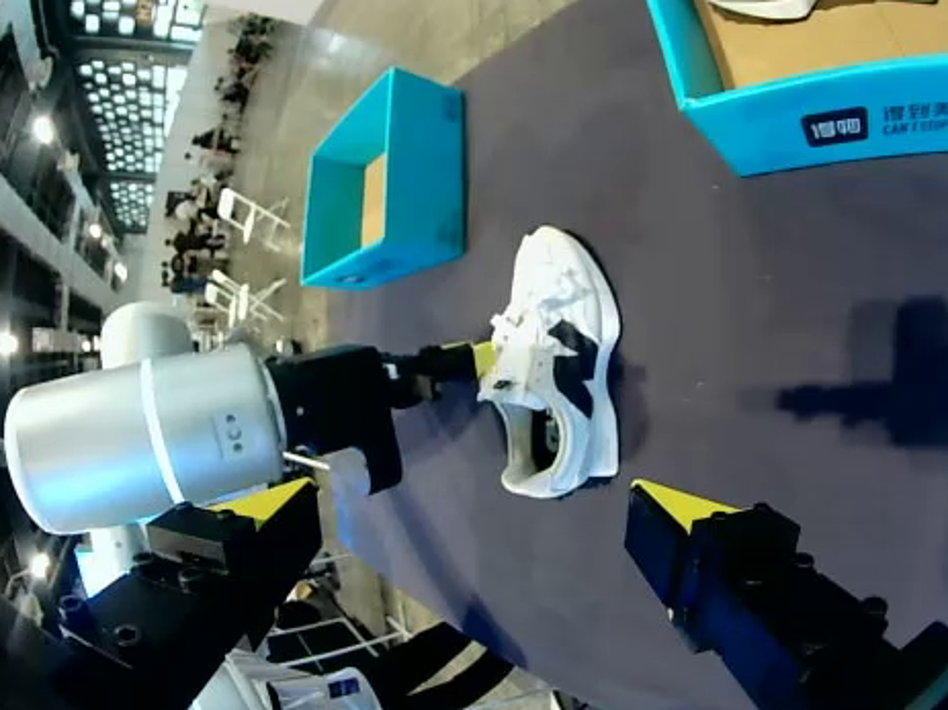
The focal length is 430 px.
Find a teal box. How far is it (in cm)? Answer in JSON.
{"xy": [408, 115], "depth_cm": 58.6}
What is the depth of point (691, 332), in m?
0.377
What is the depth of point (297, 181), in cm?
398.9
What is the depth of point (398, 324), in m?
0.791
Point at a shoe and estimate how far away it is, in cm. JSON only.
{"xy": [557, 328], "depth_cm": 42.2}
